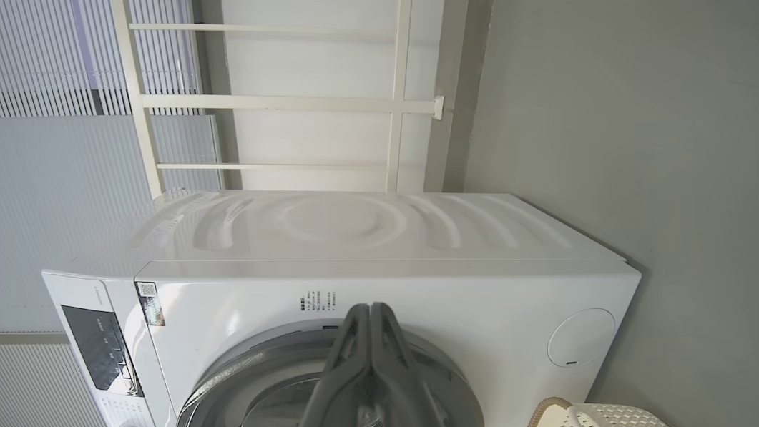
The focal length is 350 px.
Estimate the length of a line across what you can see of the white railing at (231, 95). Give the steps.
Real size ≈ 74.0 cm
Edges: (129, 98), (403, 92)
Size in the image = √((403 − 129)² + (98 − 92)²) = 274 px
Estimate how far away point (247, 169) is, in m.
1.09
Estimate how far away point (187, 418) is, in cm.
42.5
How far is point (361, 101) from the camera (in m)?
1.04
